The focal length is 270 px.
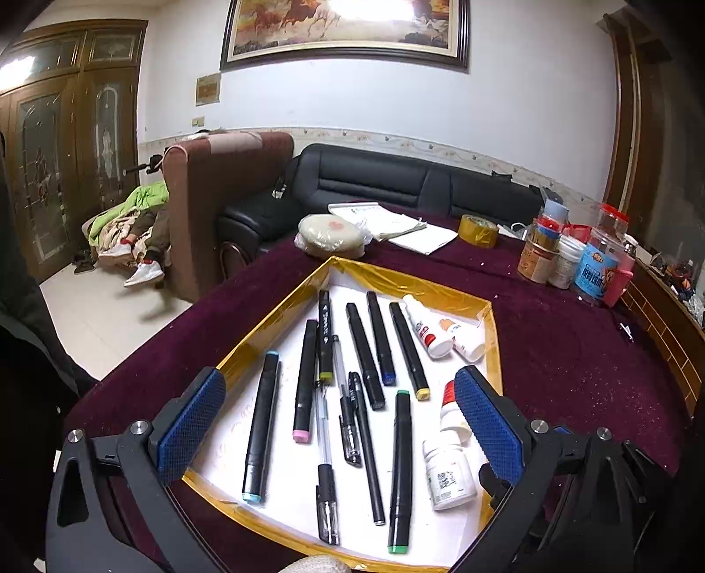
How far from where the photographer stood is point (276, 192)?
61.22 inches

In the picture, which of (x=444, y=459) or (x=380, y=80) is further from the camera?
(x=380, y=80)

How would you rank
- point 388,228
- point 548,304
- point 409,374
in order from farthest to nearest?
point 388,228 > point 548,304 > point 409,374

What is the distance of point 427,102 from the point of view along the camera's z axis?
1363mm

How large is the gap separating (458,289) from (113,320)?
1.729 metres

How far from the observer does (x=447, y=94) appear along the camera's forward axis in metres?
1.287

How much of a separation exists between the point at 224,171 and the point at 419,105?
4.100ft

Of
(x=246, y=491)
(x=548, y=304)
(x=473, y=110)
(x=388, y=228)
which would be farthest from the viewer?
(x=473, y=110)

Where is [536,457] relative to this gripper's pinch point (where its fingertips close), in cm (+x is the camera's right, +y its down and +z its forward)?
(5.5, 1.2, -8.1)

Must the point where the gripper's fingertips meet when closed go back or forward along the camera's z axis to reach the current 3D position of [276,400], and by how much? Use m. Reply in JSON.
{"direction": "forward", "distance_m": 0.087}

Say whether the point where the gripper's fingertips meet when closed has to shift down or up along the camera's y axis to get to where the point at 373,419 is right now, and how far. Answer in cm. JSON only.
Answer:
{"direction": "down", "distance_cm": 7.5}

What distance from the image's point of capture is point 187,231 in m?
1.169

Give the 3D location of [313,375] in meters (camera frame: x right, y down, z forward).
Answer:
(-0.023, 0.077, 0.236)

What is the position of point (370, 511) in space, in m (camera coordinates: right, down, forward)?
(0.022, 0.154, 0.142)

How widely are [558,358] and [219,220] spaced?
1459 mm

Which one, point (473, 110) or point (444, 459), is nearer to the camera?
point (444, 459)

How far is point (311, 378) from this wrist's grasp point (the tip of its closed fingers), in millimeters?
110

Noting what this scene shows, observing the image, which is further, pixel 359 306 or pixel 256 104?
pixel 256 104

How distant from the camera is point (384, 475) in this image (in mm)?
167

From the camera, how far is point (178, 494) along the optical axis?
12.6cm

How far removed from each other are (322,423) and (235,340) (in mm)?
130

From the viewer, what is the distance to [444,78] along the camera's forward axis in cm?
123.4

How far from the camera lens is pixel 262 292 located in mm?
348

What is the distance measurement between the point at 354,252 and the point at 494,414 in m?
0.391

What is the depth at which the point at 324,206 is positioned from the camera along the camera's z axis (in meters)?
1.508

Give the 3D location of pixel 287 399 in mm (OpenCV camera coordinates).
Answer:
(-44, 95, 220)

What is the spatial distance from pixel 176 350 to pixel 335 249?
10.49 inches
